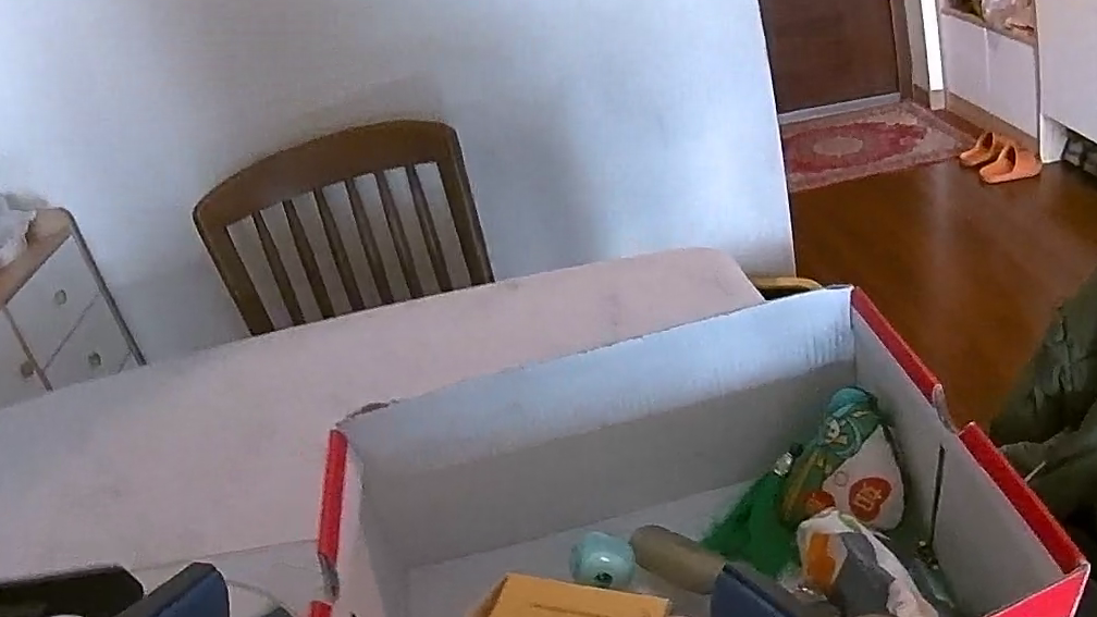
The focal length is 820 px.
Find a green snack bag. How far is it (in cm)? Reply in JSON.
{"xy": [839, 454], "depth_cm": 35.8}
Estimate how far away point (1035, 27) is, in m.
1.861
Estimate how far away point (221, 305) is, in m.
1.502
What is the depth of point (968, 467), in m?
0.283
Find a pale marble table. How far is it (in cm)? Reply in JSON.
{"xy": [132, 448], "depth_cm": 67.0}
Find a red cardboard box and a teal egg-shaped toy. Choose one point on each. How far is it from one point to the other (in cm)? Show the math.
Red cardboard box: pixel (1013, 514), depth ≈ 24.9 cm
Teal egg-shaped toy: pixel (602, 557), depth ≈ 35.7 cm
Gap across the image ≈ 14.5 cm
Depth gap = 35.7 - 24.9 = 10.8 cm
Total distance = √(gap across the image² + depth gap²) = √(14.5² + 10.8²) = 18.1 cm
